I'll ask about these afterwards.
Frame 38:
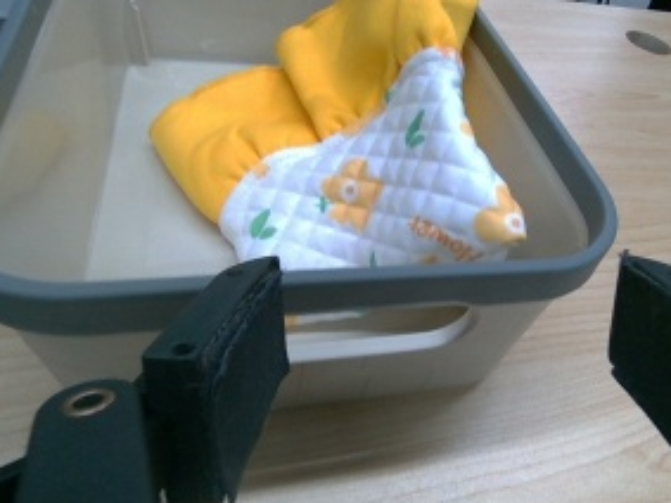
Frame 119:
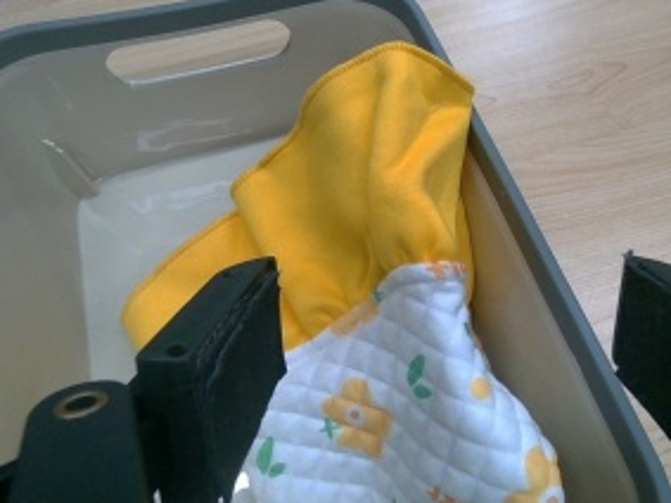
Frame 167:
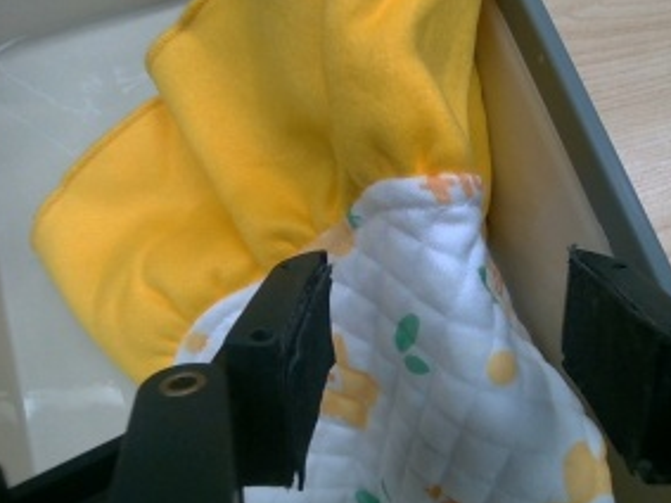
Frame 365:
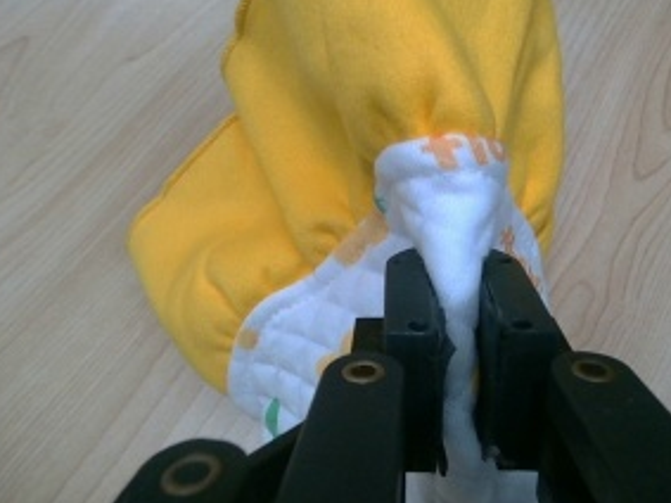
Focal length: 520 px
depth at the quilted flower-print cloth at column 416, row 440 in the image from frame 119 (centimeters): 17
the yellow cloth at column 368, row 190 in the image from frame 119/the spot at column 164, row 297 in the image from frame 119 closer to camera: yellow cloth at column 368, row 190 in the image from frame 119
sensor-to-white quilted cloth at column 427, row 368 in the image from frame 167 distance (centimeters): 11
